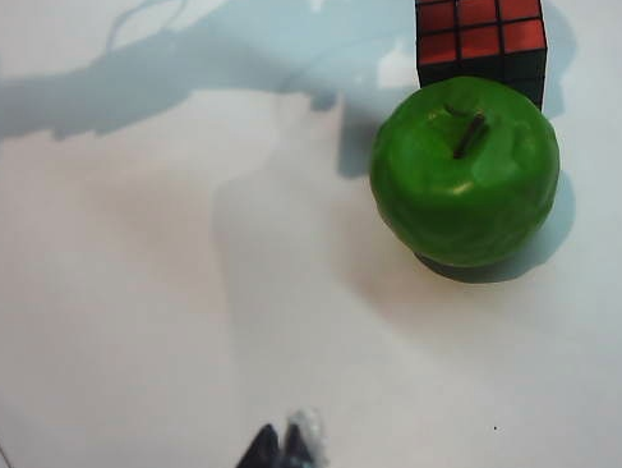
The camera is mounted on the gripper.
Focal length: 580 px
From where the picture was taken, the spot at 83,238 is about 0.351 meters away.
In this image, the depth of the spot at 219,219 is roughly 0.328 meters.
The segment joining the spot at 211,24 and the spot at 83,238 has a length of 0.166 meters.
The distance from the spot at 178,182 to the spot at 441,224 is 0.181 meters.
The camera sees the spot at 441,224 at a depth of 0.226 meters.
